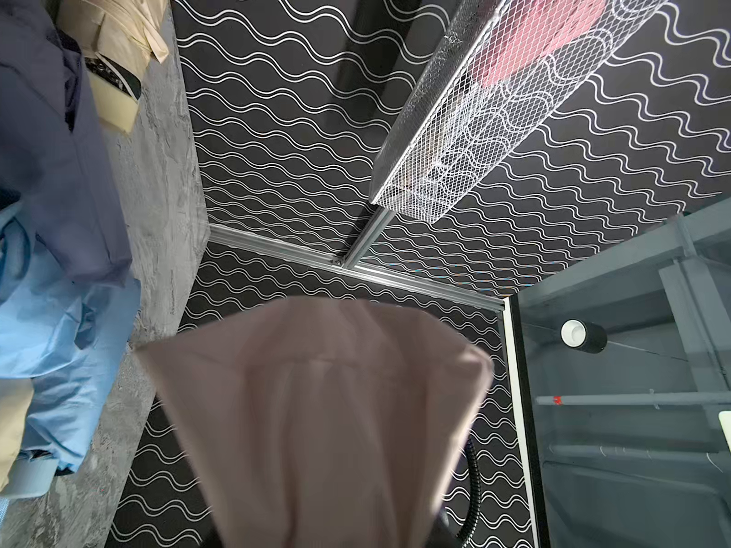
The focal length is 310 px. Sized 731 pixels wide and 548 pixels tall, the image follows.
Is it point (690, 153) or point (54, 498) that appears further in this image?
point (690, 153)

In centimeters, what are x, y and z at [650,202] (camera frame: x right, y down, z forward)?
(55.1, -13.4, 66.2)

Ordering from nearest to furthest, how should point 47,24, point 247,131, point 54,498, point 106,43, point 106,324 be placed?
point 47,24, point 106,43, point 106,324, point 54,498, point 247,131

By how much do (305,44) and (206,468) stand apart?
47.2 centimetres

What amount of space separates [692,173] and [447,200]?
1.600ft

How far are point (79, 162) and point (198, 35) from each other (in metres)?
0.339

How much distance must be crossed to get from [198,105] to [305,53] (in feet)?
0.688

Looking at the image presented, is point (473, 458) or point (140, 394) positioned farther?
point (140, 394)

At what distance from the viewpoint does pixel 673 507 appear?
1.801 meters

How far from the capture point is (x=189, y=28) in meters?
0.378

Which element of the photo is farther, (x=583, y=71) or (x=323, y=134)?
(x=323, y=134)

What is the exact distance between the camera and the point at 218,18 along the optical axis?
0.370m

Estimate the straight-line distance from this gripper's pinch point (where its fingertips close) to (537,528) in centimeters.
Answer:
5.4

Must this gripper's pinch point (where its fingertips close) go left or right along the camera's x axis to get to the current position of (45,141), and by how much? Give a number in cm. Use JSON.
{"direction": "left", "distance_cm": 15.9}

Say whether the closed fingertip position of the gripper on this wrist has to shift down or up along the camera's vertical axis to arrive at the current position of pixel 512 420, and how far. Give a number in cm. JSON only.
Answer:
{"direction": "down", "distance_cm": 34.2}

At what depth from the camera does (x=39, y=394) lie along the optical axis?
219 mm

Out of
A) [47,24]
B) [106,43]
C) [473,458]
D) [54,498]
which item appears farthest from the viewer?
[54,498]

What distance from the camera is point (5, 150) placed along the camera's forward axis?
5.44 inches

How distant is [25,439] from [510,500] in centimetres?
32.3

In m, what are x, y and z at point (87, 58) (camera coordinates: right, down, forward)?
(-0.180, -0.131, 0.173)

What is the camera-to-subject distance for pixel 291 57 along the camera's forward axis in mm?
417

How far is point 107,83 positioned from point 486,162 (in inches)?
14.63

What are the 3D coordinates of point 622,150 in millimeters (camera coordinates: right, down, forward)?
(422, -194, 553)

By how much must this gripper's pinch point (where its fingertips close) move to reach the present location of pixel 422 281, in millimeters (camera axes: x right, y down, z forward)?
(186, -25, 906)

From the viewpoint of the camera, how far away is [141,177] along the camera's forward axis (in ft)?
1.123

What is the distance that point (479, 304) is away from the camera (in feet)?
3.548

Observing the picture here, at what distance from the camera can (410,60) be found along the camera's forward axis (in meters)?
0.423
